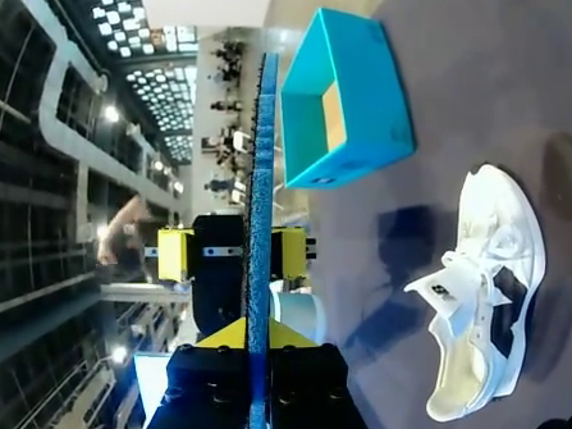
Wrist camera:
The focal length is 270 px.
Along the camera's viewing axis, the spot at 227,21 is 15 ft out.
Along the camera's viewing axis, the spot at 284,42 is 12 ft out.
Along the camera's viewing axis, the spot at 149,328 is 20 ft out.
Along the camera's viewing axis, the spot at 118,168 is 20 ft out.
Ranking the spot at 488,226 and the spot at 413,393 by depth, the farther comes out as the spot at 413,393.
